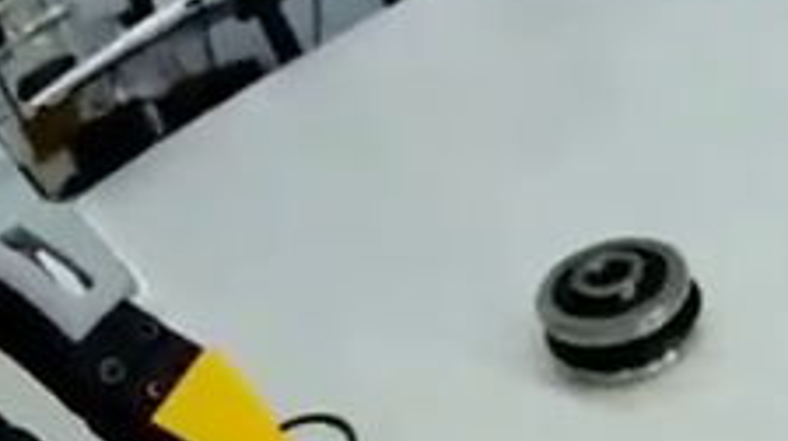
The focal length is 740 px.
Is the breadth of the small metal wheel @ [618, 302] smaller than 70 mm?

yes

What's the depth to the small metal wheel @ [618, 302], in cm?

Its depth is about 18 cm.

